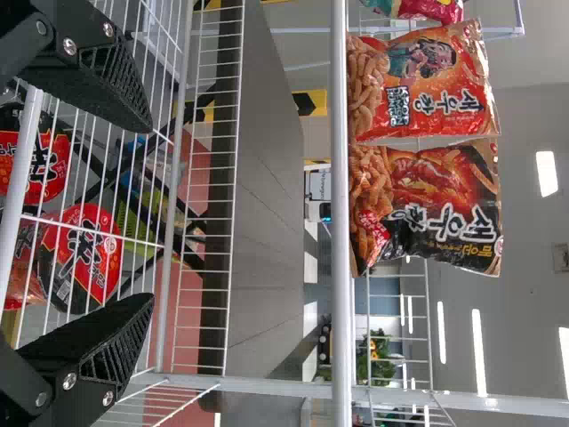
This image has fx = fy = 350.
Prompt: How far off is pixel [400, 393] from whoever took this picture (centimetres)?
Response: 43.3 cm

